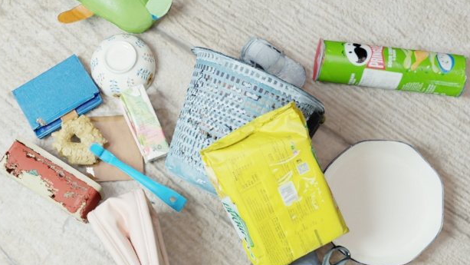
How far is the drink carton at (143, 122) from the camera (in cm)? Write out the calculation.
Edges: (128, 87), (159, 158)
Real size across the line of sight ≈ 12.8 cm
Size in pixels = √((159 - 128)² + (158 - 87)²) = 77 px
Focal length ≈ 700 px
Distance = focal length × real size / size in pixels = 700 × 12.8 / 77 = 116.4 cm
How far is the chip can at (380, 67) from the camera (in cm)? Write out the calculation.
Edges: (314, 59), (466, 76)
Real size across the line of sight ≈ 25.2 cm
Size in pixels = √((466 - 314)² + (76 - 59)²) = 153 px
Distance = focal length × real size / size in pixels = 700 × 25.2 / 153 = 115.3 cm
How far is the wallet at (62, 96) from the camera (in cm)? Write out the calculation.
Edges: (25, 116), (91, 77)
Real size across the line of sight ≈ 13.2 cm
Size in pixels = √((91 - 25)² + (116 - 77)²) = 77 px
Distance = focal length × real size / size in pixels = 700 × 13.2 / 77 = 120.0 cm
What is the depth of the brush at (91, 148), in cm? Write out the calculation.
Edges: (70, 118), (179, 211)
Real size across the line of sight ≈ 23.6 cm
Size in pixels = √((179 - 70)² + (211 - 118)²) = 143 px
Distance = focal length × real size / size in pixels = 700 × 23.6 / 143 = 115.5 cm
